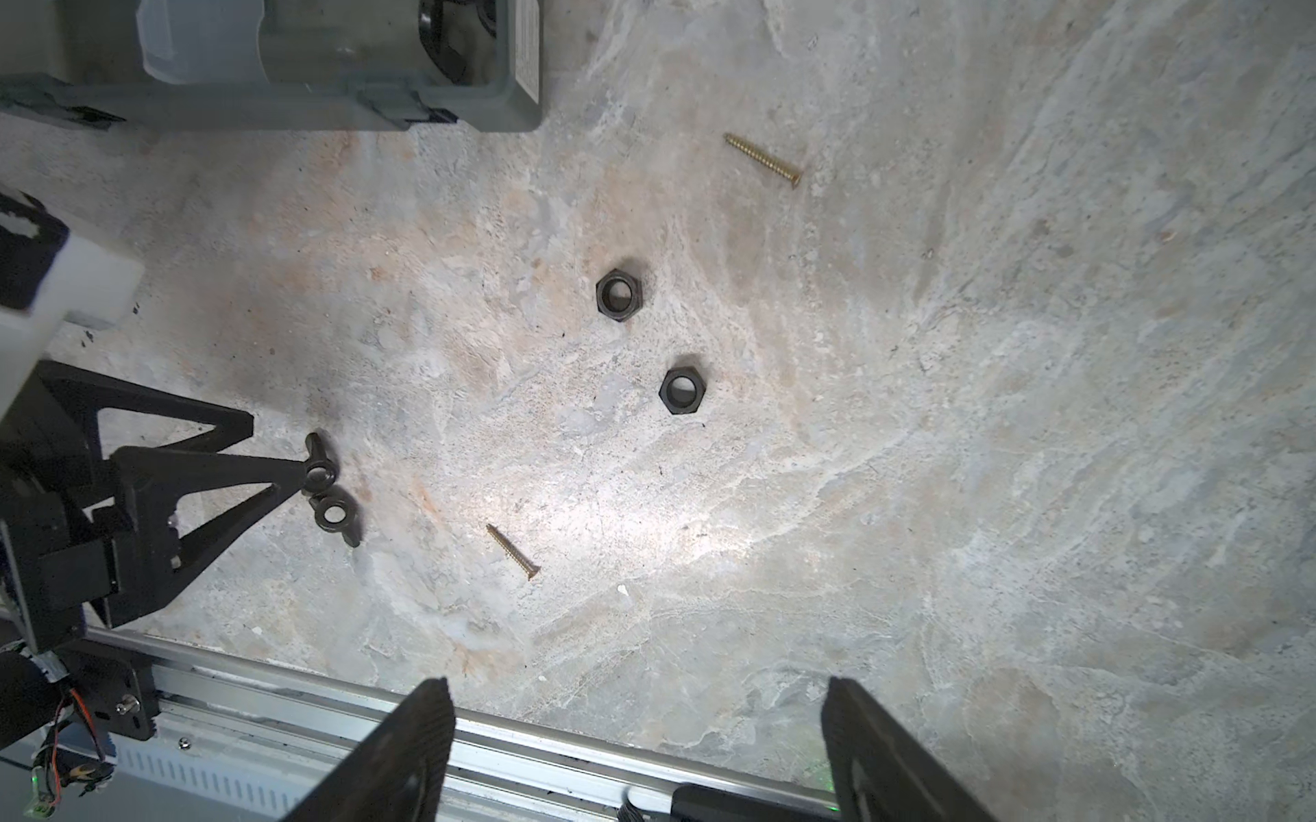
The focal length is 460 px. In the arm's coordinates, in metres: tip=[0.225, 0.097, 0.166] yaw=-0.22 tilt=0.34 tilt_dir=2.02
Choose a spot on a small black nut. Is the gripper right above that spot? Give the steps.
Small black nut: pixel (683, 383)
Spot straight below the gripper: (693, 482)
Error right in the picture ≈ -0.007 m
Error up in the picture ≈ 0.050 m
Picture right, in the arm's axes = (cos(yaw), sin(yaw)) = (cos(-0.22), sin(-0.22)) = (0.976, -0.218)
Picture up, in the arm's axes = (-sin(yaw), cos(yaw)) = (0.218, 0.976)
Move = error right × picture right + error up × picture up = -0.007 × (0.976, -0.218) + 0.050 × (0.218, 0.976) = (0.004, 0.050) m
Target = tip + move = (0.225, 0.097) + (0.004, 0.050) = (0.229, 0.147) m
Length of the move = √(0.004² + 0.050²) = 0.050 m
Lined up (within 0.02 m)? 0.050 ≥ 0.02, so no
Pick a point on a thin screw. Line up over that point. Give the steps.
Thin screw: pixel (518, 557)
Spot straight below the gripper: (693, 482)
Error right in the picture ≈ -0.102 m
Error up in the picture ≈ -0.047 m
Picture right, in the arm's axes = (cos(yaw), sin(yaw)) = (cos(-0.22), sin(-0.22)) = (0.976, -0.218)
Picture up, in the arm's axes = (-sin(yaw), cos(yaw)) = (0.218, 0.976)
Move = error right × picture right + error up × picture up = -0.102 × (0.976, -0.218) + (-0.047) × (0.218, 0.976) = (-0.110, -0.024) m
Target = tip + move = (0.225, 0.097) + (-0.110, -0.024) = (0.115, 0.073) m
Length of the move = √((-0.110)² + (-0.024)²) = 0.113 m
Already lined up (within 0.02 m)? 0.113 ≥ 0.02, so no
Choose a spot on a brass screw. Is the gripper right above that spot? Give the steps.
Brass screw: pixel (751, 149)
Spot straight below the gripper: (693, 482)
Error right in the picture ≈ 0.023 m
Error up in the picture ≈ 0.146 m
Picture right, in the arm's axes = (cos(yaw), sin(yaw)) = (cos(-0.22), sin(-0.22)) = (0.976, -0.218)
Picture up, in the arm's axes = (-sin(yaw), cos(yaw)) = (0.218, 0.976)
Move = error right × picture right + error up × picture up = 0.023 × (0.976, -0.218) + 0.146 × (0.218, 0.976) = (0.054, 0.137) m
Target = tip + move = (0.225, 0.097) + (0.054, 0.137) = (0.279, 0.234) m
Length of the move = √(0.054² + 0.137²) = 0.147 m
Lined up (within 0.02 m)? 0.147 ≥ 0.02, so no
